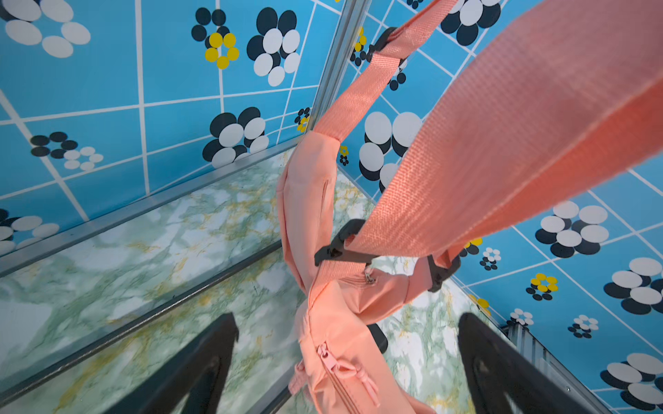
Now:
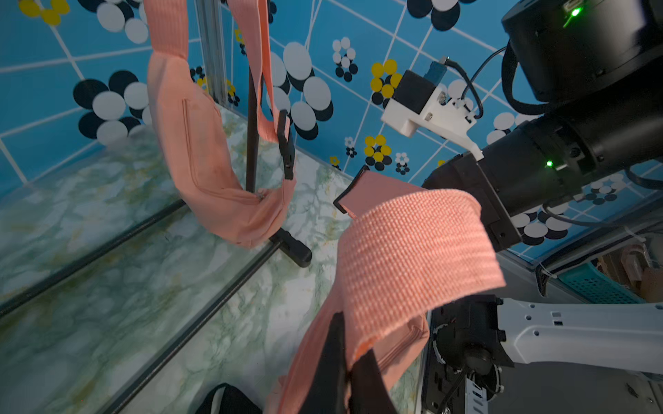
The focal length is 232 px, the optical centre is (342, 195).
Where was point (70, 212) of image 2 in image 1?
[179, 238]
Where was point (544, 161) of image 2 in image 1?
moved
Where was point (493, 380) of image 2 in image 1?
on the gripper
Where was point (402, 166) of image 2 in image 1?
[489, 261]
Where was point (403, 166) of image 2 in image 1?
[491, 262]
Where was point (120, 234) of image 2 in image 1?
[216, 273]
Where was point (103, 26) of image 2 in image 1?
[255, 71]
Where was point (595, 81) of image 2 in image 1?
moved
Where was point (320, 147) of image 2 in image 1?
hidden
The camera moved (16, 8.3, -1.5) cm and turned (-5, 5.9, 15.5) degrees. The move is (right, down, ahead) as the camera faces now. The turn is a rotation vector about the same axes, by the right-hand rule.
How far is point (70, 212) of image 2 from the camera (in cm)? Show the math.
Same point in image 1: (179, 238)
Lens distortion: small
Corrected for the turn = (179, 238) rotated by (5, -5.9, -15.5) degrees = (161, 268)
Disparity in x = 161 - 70 = 91 px
Pixels from centre = 161 - 342 = -181 px
Depth = (focal length · move right - pixels from centre · move ahead) / disparity = (232 · 16 - (-181) · (-1.5)) / 91 = (3712 - 271.5) / 91 = 3440.5 / 91 = 37.8 cm
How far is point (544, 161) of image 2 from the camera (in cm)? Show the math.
Same point in image 1: it moved, so can't triangulate
Estimated depth ≈ 15.5 cm
